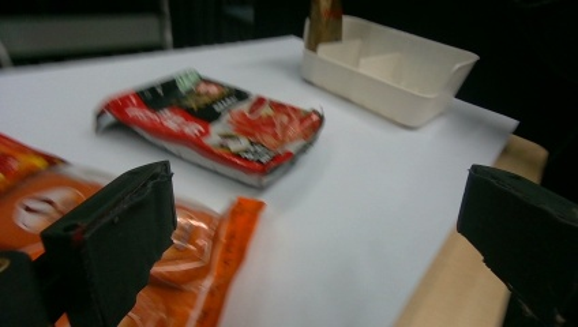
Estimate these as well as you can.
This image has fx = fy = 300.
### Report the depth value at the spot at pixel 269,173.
23.9 centimetres

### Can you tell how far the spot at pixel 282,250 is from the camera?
21.4 centimetres

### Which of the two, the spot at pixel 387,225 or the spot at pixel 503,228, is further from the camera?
the spot at pixel 387,225

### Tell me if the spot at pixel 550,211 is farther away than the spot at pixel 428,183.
no

